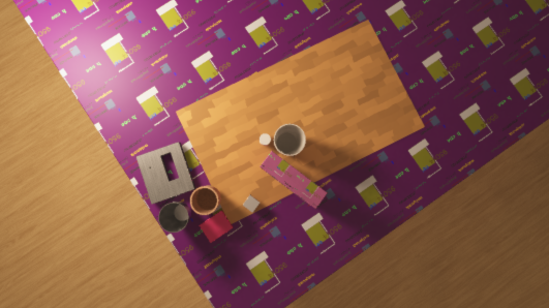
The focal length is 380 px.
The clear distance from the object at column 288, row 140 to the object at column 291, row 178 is 14 millimetres.
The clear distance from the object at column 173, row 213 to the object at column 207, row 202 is 7 millimetres.
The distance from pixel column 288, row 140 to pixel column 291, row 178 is 218 millimetres.
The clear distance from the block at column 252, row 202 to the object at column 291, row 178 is 65 millimetres.
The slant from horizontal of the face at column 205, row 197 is 0°.
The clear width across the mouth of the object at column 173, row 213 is 62 millimetres.
